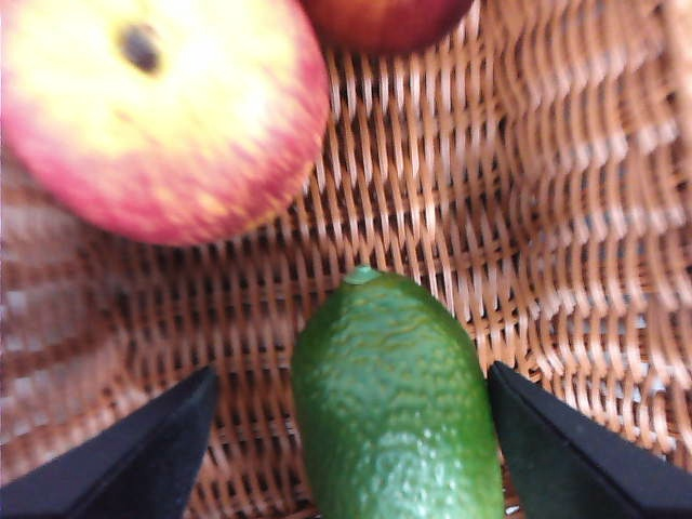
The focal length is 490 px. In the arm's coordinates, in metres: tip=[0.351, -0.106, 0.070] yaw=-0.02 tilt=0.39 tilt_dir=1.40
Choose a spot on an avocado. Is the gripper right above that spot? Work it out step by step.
Avocado: at (395, 406)
Spot straight below the gripper: (358, 378)
Gap right in the picture ≈ 0.007 m
Gap up in the picture ≈ -0.003 m
Picture right, in the arm's axes = (cos(yaw), sin(yaw)) = (cos(-0.02), sin(-0.02)) = (1.000, -0.020)
Picture up, in the arm's axes = (-sin(yaw), cos(yaw)) = (0.020, 1.000)
Move = gap right * picture right + gap up * picture up = 0.007 * (1.000, -0.020) + (-0.003) * (0.020, 1.000) = (0.007, -0.003) m
New position = tip + move = (0.351, -0.106) + (0.007, -0.003) = (0.358, -0.109) m
Distance to move = sqrt(0.007^2 + (-0.003)^2) = 0.008 m
Lined up (within 0.02 m)? 0.008 < 0.02, so yes
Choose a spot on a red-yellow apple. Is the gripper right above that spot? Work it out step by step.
Red-yellow apple: at (163, 108)
Spot straight below the gripper: (358, 378)
Gap right in the picture ≈ -0.037 m
Gap up in the picture ≈ 0.057 m
Picture right, in the arm's axes = (cos(yaw), sin(yaw)) = (cos(-0.02), sin(-0.02)) = (1.000, -0.020)
Picture up, in the arm's axes = (-sin(yaw), cos(yaw)) = (0.020, 1.000)
Move = gap right * picture right + gap up * picture up = -0.037 * (1.000, -0.020) + 0.057 * (0.020, 1.000) = (-0.036, 0.058) m
New position = tip + move = (0.351, -0.106) + (-0.036, 0.058) = (0.315, -0.048) m
Distance to move = sqrt((-0.036)^2 + 0.058^2) = 0.068 m
Lined up (within 0.02 m)? 0.068 >= 0.02, so no
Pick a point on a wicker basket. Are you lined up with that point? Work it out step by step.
Wicker basket: at (562, 216)
Spot straight below the gripper: (358, 378)
Gap right in the picture ≈ 0.064 m
Gap up in the picture ≈ 0.042 m
Picture right, in the arm's axes = (cos(yaw), sin(yaw)) = (cos(-0.02), sin(-0.02)) = (1.000, -0.020)
Picture up, in the arm's axes = (-sin(yaw), cos(yaw)) = (0.020, 1.000)
Move = gap right * picture right + gap up * picture up = 0.064 * (1.000, -0.020) + 0.042 * (0.020, 1.000) = (0.065, 0.041) m
New position = tip + move = (0.351, -0.106) + (0.065, 0.041) = (0.416, -0.065) m
Distance to move = sqrt(0.065^2 + 0.041^2) = 0.077 m
Lined up (within 0.02 m)? 0.077 >= 0.02, so no
